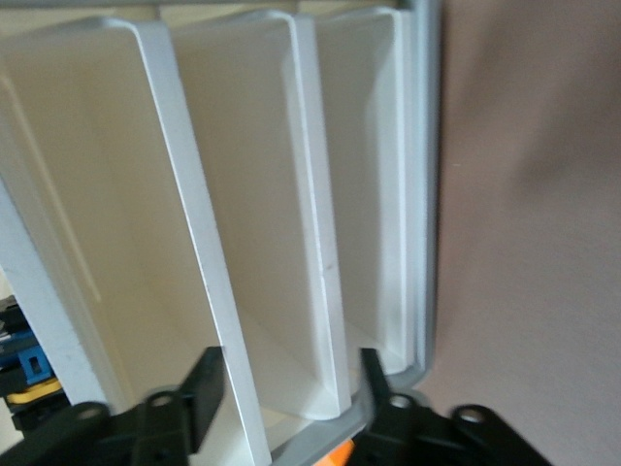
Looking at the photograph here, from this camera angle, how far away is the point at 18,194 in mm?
133

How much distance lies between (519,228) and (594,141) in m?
0.059

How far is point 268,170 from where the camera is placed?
0.241 metres

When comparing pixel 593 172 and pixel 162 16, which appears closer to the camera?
pixel 162 16

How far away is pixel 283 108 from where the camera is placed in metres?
0.199

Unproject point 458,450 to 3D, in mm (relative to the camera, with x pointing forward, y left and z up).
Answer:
(101, -39, -58)

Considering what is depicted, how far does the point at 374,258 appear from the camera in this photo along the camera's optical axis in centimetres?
29.7

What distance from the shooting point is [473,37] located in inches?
8.00

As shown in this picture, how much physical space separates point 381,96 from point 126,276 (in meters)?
0.419

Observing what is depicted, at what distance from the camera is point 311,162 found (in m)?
0.196

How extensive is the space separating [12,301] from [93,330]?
35 mm

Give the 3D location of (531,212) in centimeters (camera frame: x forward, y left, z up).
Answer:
(20.5, -11.9, 1.4)

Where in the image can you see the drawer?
[185, 224]

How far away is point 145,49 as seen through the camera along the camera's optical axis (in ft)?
0.460

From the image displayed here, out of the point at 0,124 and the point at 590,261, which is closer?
the point at 0,124

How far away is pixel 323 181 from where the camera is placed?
202 mm

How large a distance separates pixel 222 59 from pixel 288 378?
235 mm

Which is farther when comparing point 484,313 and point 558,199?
point 484,313
